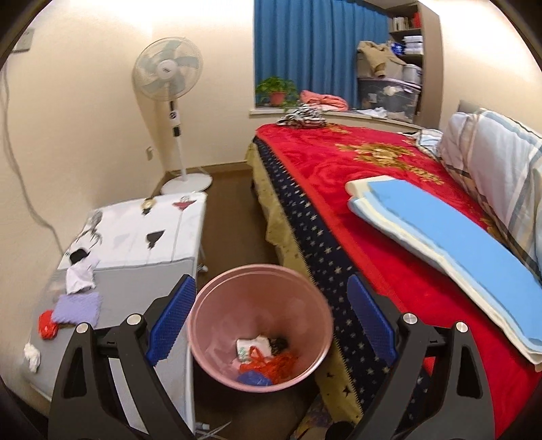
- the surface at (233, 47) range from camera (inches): 44
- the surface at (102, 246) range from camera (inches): 18
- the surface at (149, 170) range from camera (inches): 48
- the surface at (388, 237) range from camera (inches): 11
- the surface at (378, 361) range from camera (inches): 7
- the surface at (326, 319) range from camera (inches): 12
